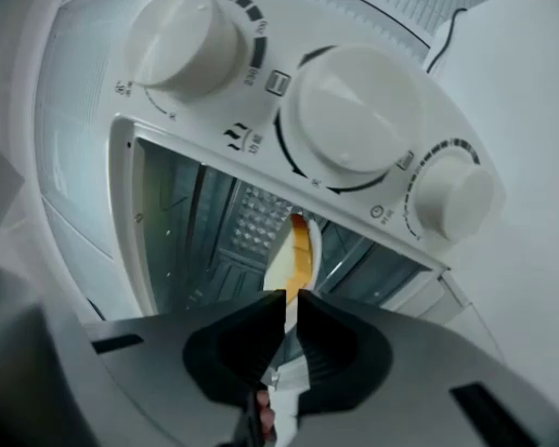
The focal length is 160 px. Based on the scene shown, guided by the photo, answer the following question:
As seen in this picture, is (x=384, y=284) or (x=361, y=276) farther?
(x=361, y=276)

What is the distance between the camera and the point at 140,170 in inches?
3.08

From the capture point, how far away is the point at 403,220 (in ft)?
0.219

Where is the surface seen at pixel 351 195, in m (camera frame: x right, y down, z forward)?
(0.029, -0.011, 0.062)

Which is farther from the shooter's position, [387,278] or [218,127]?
[387,278]

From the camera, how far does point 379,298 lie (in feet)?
0.486

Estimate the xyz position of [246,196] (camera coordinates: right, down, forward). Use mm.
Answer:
(-68, -55, 327)

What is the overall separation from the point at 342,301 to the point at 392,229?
0.151ft

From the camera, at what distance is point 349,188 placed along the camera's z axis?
6.1 centimetres

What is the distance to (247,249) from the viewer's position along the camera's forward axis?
0.406 metres

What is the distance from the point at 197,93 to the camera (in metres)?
0.043

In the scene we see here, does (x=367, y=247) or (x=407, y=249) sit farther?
(x=367, y=247)

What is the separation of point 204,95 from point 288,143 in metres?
0.035

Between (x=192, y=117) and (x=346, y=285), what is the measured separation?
0.226m

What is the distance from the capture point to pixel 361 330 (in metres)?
0.055

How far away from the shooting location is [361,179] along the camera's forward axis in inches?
2.29

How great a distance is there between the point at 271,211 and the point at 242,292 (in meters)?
0.201

